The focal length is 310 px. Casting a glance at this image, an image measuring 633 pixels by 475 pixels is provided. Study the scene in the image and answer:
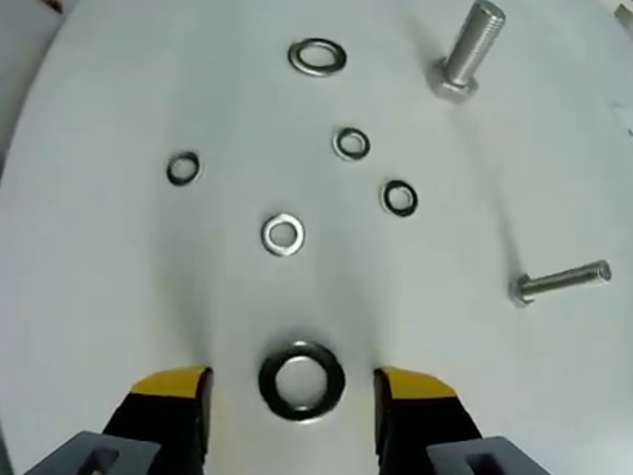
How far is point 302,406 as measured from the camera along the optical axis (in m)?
0.114

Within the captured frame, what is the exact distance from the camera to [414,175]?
14.7 cm

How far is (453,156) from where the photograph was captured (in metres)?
0.152

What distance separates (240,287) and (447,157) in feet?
0.397

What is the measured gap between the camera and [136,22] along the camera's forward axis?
17.1 centimetres

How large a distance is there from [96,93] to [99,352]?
0.516 ft

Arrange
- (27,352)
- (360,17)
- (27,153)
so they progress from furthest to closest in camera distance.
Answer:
(360,17), (27,153), (27,352)

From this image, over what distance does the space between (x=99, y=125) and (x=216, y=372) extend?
0.496 ft

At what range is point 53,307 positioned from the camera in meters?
0.113

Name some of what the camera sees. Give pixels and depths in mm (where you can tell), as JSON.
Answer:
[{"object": "thick upright steel bolt", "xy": [471, 49], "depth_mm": 130}, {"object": "white bench", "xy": [92, 318], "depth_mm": 115}, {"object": "large steel ring washer", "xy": [271, 383]}, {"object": "thin upright bolt", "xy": [564, 283]}]

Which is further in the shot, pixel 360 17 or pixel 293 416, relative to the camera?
pixel 360 17

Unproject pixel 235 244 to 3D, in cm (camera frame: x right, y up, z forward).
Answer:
(-3.4, -0.3, 13.1)

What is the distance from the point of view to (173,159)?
0.139 meters

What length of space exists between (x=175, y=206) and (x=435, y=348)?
0.133 meters

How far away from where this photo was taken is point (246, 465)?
0.343 ft

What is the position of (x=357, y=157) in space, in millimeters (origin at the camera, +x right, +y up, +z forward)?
(20, 38, 146)

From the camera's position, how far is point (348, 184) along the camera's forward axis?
0.142m

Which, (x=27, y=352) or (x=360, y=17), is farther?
(x=360, y=17)
